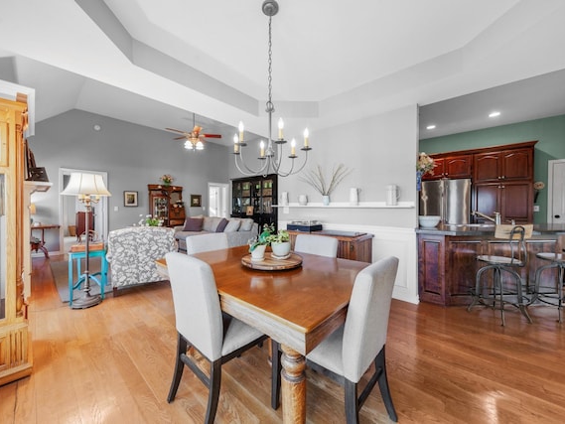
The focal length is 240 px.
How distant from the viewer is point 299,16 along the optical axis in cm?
192

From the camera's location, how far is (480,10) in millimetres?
1916

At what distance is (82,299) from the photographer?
109 inches

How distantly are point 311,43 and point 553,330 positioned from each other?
11.6ft

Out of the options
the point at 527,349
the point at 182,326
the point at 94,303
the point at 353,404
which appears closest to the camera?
the point at 353,404

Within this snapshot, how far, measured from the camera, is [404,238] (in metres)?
3.15

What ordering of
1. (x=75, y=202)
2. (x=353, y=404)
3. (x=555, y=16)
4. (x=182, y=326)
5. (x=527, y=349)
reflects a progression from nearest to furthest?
(x=353, y=404) < (x=182, y=326) < (x=555, y=16) < (x=527, y=349) < (x=75, y=202)

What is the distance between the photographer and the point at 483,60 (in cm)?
215

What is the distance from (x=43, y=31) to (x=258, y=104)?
83.5 inches

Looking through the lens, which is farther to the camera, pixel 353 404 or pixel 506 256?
pixel 506 256

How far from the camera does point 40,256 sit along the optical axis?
526cm

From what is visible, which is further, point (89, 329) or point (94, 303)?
point (94, 303)

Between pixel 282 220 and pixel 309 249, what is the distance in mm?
2095

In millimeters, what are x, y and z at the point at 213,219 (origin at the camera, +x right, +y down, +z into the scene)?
(-1826, 211, 6368)

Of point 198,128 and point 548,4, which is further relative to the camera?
point 198,128

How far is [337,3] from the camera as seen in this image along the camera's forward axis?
1814mm

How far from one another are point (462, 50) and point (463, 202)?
11.6 ft

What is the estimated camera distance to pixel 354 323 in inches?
42.5

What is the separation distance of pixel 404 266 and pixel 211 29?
328cm

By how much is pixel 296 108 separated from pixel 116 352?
10.9 feet

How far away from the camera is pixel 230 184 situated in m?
8.34

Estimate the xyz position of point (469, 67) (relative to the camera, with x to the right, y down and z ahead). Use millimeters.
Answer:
(1670, -1302, 2258)

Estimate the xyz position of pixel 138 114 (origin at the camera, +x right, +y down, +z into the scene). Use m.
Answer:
(-3.50, -2.36, 5.77)
